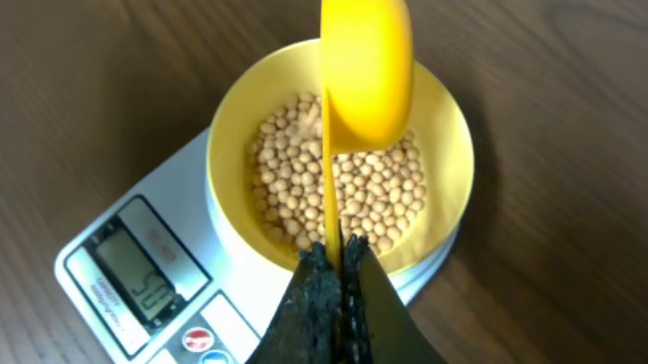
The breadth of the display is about 1.8 centimeters.
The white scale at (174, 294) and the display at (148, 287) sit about 1.5 centimeters from each other.
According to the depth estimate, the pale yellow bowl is 22.3 centimeters from the camera.
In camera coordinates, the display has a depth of 22.7 centimeters.
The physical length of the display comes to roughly 4.9 centimeters.
